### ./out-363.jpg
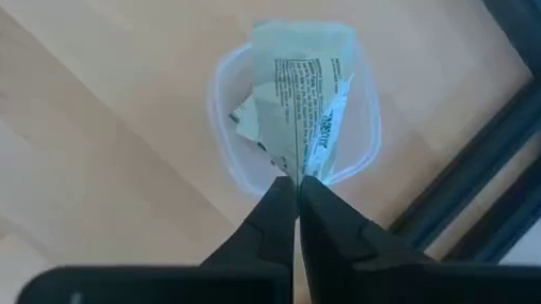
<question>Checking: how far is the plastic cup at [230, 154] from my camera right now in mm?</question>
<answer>The depth is 210 mm.</answer>
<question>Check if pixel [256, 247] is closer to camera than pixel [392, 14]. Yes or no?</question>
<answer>Yes</answer>
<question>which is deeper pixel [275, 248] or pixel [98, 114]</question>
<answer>Pixel [98, 114] sits farther back.</answer>
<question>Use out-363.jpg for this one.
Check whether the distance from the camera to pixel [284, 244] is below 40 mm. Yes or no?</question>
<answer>No</answer>
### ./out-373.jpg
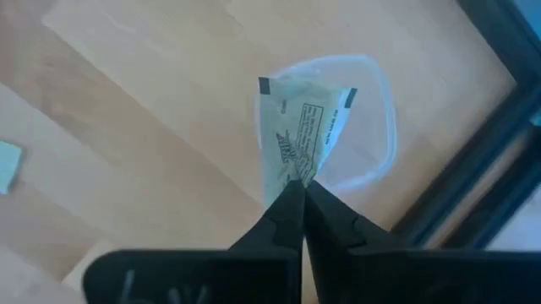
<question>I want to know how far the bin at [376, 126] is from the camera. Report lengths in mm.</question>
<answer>Close to 225 mm.</answer>
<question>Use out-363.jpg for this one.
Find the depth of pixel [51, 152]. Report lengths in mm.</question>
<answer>I'd estimate 188 mm.</answer>
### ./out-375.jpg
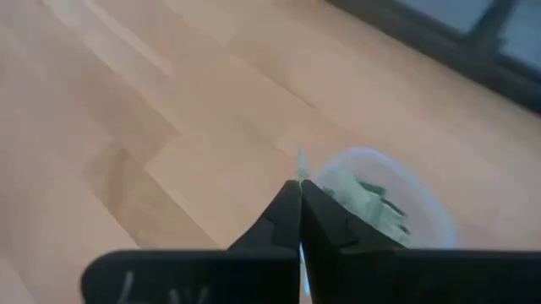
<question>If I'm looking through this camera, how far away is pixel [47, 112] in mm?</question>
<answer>Roughly 279 mm from the viewpoint.</answer>
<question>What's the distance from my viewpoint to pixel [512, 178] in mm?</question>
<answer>195 mm, roughly.</answer>
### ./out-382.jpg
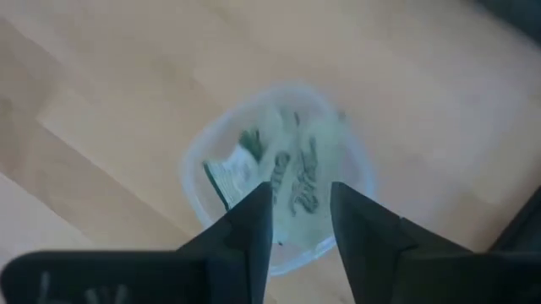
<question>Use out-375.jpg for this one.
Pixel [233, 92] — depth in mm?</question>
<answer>The camera is 251 mm from pixel [233, 92].</answer>
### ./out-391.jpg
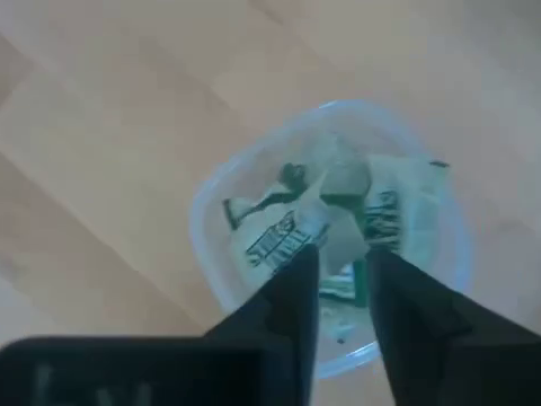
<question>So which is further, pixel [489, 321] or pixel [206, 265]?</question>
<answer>Pixel [206, 265] is further away.</answer>
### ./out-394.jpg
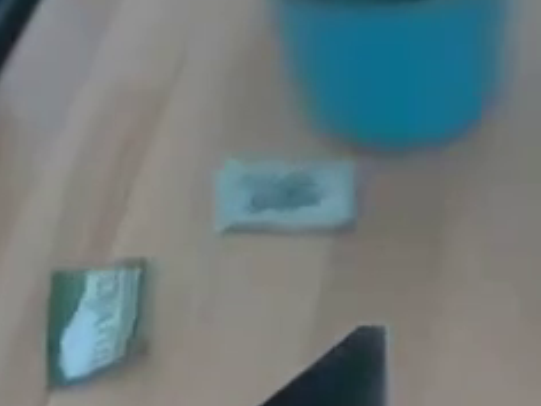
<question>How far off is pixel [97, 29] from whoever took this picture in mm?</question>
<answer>Around 396 mm.</answer>
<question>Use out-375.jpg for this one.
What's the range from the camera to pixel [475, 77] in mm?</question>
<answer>Roughly 214 mm from the viewpoint.</answer>
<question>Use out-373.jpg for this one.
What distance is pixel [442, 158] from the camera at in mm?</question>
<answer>Its depth is about 241 mm.</answer>
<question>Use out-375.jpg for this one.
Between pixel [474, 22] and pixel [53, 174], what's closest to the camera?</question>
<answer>Pixel [474, 22] is nearer.</answer>
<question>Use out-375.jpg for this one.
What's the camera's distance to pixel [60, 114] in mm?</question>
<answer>Its depth is about 275 mm.</answer>
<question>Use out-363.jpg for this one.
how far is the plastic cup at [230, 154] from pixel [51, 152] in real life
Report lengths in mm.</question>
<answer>Close to 102 mm.</answer>
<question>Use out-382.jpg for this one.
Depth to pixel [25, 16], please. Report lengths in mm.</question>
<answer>Roughly 191 mm.</answer>
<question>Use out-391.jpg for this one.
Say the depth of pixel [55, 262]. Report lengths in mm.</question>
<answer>Depth: 185 mm.</answer>
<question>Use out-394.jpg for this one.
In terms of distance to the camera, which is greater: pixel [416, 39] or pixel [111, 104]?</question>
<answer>Pixel [111, 104].</answer>
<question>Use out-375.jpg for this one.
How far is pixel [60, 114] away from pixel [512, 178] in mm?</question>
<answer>Estimated: 399 mm.</answer>
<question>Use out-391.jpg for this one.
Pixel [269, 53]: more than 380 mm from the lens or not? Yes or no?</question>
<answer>No</answer>
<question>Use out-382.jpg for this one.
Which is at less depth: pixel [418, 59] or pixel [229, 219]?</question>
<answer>Looks like pixel [229, 219].</answer>
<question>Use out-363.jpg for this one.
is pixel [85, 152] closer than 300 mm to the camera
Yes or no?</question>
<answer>Yes</answer>
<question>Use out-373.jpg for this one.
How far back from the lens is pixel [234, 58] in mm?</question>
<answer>Roughly 194 mm from the viewpoint.</answer>
